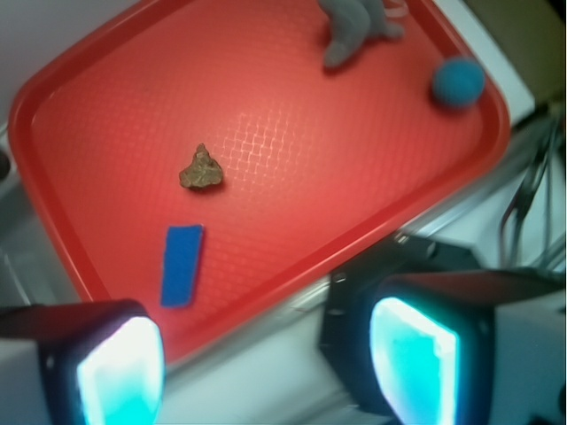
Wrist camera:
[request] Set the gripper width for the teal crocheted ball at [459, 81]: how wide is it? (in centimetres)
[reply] 4.3 cm
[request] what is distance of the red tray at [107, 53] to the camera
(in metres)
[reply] 0.276 m
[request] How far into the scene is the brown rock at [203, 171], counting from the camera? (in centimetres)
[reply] 23.7 cm
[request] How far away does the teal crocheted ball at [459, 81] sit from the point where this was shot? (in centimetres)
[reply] 23.2 cm
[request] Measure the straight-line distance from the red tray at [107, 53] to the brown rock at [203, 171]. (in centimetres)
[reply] 17.0 cm
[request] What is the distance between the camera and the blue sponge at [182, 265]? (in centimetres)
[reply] 25.2 cm
